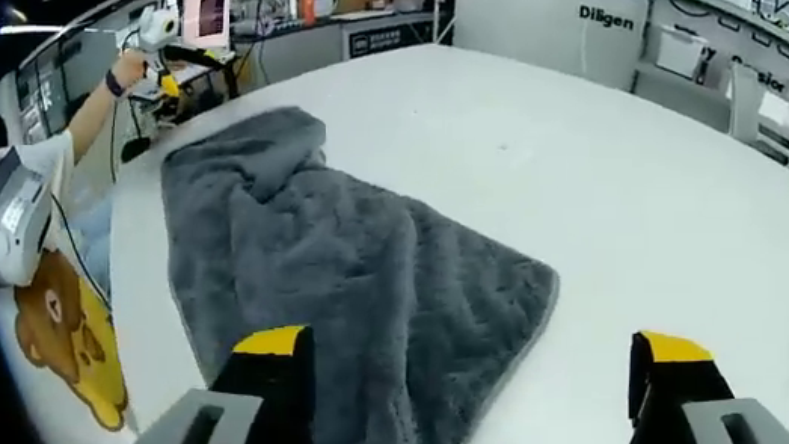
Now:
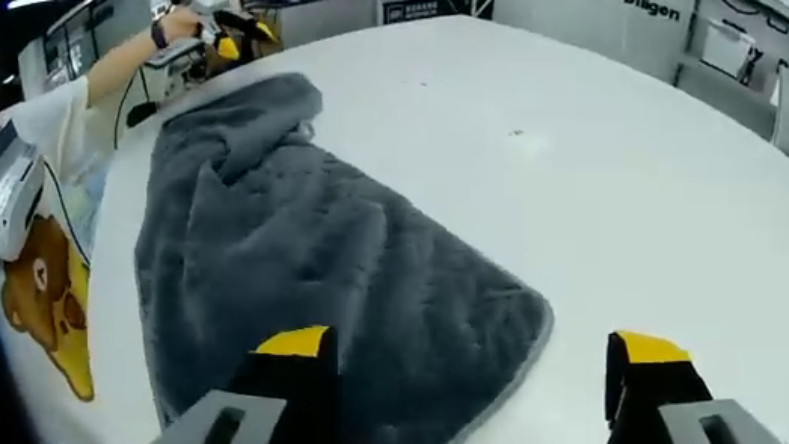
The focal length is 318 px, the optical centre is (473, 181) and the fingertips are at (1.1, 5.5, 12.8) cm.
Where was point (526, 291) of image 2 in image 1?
[536, 262]
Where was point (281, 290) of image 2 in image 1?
[335, 287]
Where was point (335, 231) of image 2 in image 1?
[376, 235]
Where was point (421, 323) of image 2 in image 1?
[461, 296]
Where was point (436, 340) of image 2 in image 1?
[475, 306]
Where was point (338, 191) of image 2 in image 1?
[368, 203]
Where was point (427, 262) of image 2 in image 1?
[455, 250]
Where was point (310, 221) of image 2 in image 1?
[349, 229]
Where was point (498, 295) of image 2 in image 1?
[516, 267]
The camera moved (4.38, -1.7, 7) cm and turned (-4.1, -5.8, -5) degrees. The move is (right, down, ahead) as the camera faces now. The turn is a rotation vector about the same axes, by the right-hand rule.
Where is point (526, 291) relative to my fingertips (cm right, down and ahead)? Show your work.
In image 1: (536, 262)
Lens distortion: small
With the camera's turn undone = (536, 262) rotated by (4.1, 5.8, 5) degrees = (562, 246)
Disparity in y = 246 − 291 = -45 px
Pixels from centre = 246 − 181 = 65 px
Depth = (focal length × move down − pixels from centre × move ahead) ÷ disparity = (318 × (-1.7) − 65 × 7) ÷ (-45) = (-540.6 − 455) ÷ (-45) = -995.6 ÷ (-45) = 22.1 cm
Right of the camera ≈ 3.9 cm
Down from the camera ≈ 8.1 cm
Offset = (right, down, depth) − fingertips = (3.9, 8.1, 22.1) − (1.1, 5.5, 12.8) = (2.8, 2.6, 9.3) cm
Between the fingers? no
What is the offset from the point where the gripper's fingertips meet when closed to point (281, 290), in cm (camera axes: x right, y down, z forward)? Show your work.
In image 1: (335, 287)
Lens distortion: too large to triangulate
Estimated depth ≈ 20.1 cm
Right of the camera ≈ -14.7 cm
Down from the camera ≈ 8.4 cm
Offset = (right, down, depth) − fingertips = (-14.7, 8.4, 20.1) − (1.1, 5.5, 12.8) = (-15.8, 2.9, 7.3) cm
Between the fingers? no
